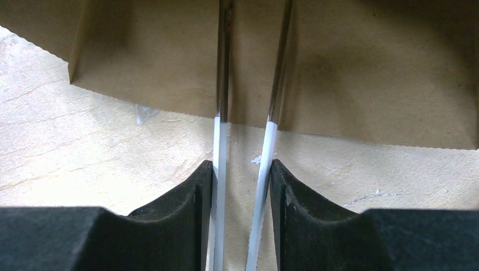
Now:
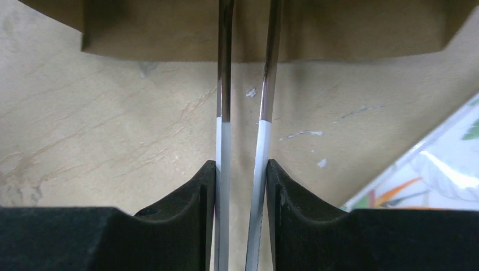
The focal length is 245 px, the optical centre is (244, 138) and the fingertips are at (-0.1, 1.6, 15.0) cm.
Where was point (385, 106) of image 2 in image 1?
[402, 195]
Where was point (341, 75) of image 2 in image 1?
[356, 154]
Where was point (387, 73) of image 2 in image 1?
[406, 160]
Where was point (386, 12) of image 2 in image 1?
[411, 98]
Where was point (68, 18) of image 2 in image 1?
[62, 46]
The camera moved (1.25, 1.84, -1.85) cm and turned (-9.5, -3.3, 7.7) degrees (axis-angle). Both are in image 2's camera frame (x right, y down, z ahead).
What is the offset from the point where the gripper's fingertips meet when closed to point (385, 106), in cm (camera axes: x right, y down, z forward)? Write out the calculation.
Same point in image 1: (402, 195)
Lens distortion: small
With the camera's turn undone = (402, 195) rotated by (9.5, 3.3, -7.7) degrees = (423, 132)
Shift in x = 423 - 385 = 38 px
Pixels from centre = 423 - 244 = 179 px
Depth = (focal length · move right - pixels from centre · move ahead) / shift = (245 · 1.25 - 179 · (-1.85)) / 38 = (306.25 - (-331.15)) / 38 = 637.4 / 38 = 16.8 cm
Right of the camera = (x - centre x) · depth / focal length = (385 - 244) · 16.8 / 245 = 9.7 cm
Down from the camera = (y - centre y) · depth / focal length = (106 - 138) · 16.8 / 245 = -2.2 cm
From the fingertips = (right, down, depth) - fingertips = (9.7, -2.2, 16.8) - (-0.1, 1.6, 15.0) = (9.8, -3.8, 1.8) cm
Between the fingers? no
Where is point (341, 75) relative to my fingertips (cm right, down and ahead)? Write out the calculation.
Same point in image 1: (356, 154)
Lens distortion: small
With the camera's turn undone = (356, 154) rotated by (9.5, 3.3, -7.7) degrees = (373, 97)
Shift in x = 373 - 341 = 32 px
Pixels from centre = 373 - 244 = 129 px
Depth = (focal length · move right - pixels from centre · move ahead) / shift = (245 · 1.25 - 129 · (-1.85)) / 32 = (306.25 - (-238.65)) / 32 = 544.9 / 32 = 17.0 cm
Right of the camera = (x - centre x) · depth / focal length = (341 - 244) · 17.0 / 245 = 6.7 cm
Down from the camera = (y - centre y) · depth / focal length = (75 - 138) · 17.0 / 245 = -4.4 cm
From the fingertips = (right, down, depth) - fingertips = (6.7, -4.4, 17.0) - (-0.1, 1.6, 15.0) = (6.8, -6.0, 2.0) cm
Between the fingers? no
